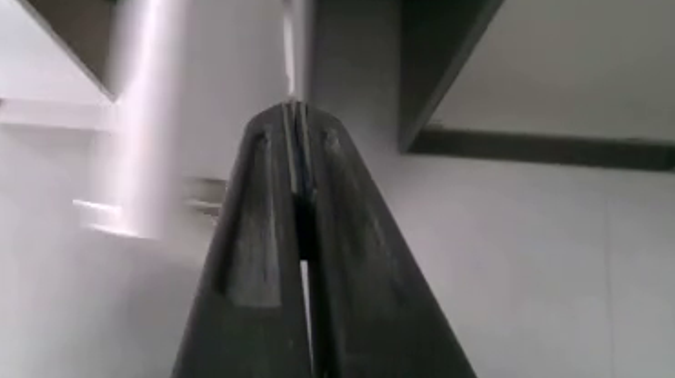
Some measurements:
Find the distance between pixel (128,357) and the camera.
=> 39.1 inches.
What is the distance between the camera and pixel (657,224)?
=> 42.2 inches.
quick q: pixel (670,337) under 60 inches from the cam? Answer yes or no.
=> Yes.
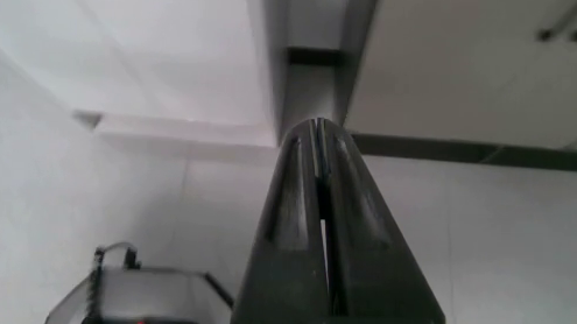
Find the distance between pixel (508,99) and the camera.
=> 32.9 inches.
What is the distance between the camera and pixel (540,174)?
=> 45.8 inches.
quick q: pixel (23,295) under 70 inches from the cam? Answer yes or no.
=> Yes.
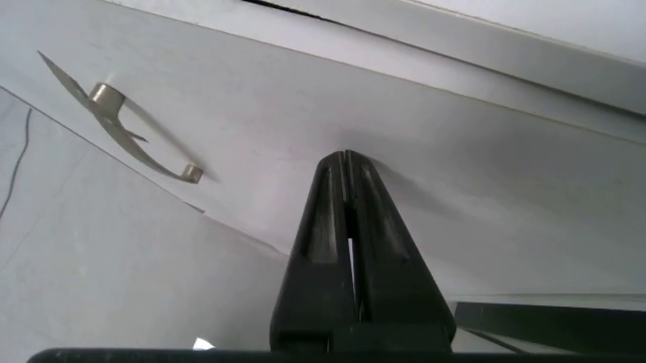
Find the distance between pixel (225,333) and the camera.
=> 34.7 inches.
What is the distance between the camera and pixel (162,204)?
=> 39.3 inches.
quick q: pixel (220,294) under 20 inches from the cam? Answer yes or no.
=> No.
